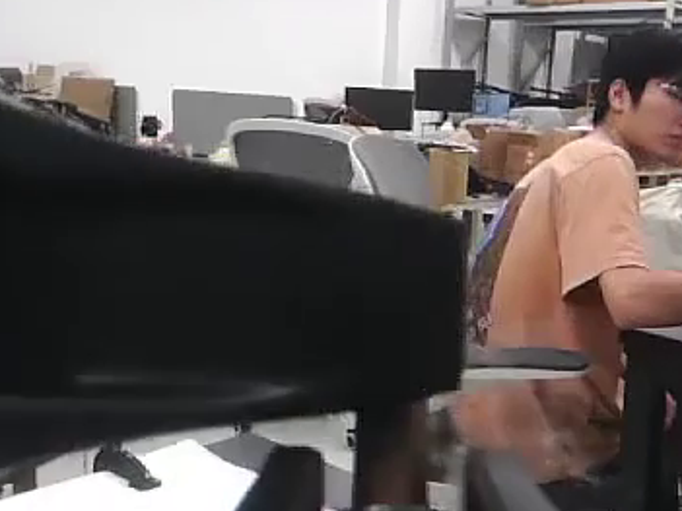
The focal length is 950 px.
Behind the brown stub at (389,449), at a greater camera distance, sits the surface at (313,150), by 2.3 m.
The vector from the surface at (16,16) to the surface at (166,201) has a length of 4.2 m.
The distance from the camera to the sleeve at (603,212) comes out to 1.5 m.
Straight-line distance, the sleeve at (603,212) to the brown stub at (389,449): 1.4 m.
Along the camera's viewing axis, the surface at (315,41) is 4.9 m out.
